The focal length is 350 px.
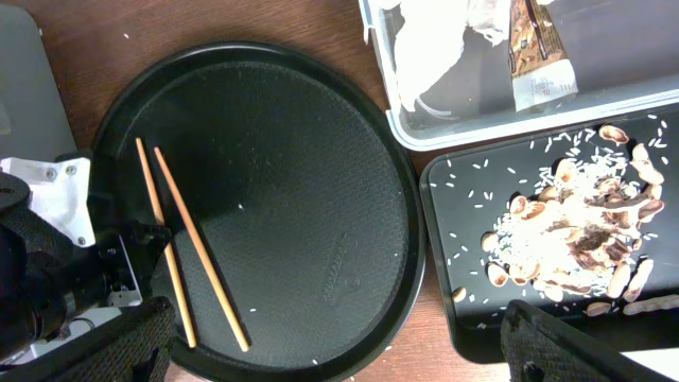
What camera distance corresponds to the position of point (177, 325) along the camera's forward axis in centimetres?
39.6

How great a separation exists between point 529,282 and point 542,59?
7.75 inches

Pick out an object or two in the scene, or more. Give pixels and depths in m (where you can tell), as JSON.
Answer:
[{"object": "clear tub", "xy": [398, 126]}, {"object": "black rectangular tray", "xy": [467, 308], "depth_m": 0.327}, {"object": "brown wrapper", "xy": [536, 58], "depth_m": 0.216}]

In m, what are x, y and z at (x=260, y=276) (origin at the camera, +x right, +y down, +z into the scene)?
(-0.080, 0.091, 0.363)

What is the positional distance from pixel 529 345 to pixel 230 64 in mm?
325

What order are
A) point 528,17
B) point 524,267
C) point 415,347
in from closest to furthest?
1. point 528,17
2. point 524,267
3. point 415,347

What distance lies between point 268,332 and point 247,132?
0.215m

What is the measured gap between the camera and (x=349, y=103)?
0.309 meters

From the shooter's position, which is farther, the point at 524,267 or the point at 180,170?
the point at 180,170

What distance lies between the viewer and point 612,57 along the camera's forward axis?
26.7cm

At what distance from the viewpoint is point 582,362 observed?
65mm

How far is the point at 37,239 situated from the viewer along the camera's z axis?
20.5 cm

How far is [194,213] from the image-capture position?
36.6 cm

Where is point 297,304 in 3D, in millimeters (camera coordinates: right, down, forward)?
(-41, 119, 359)

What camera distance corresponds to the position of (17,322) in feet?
0.627

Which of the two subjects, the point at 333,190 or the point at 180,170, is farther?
the point at 180,170

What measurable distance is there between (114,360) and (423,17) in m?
0.289

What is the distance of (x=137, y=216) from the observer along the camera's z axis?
0.381 metres
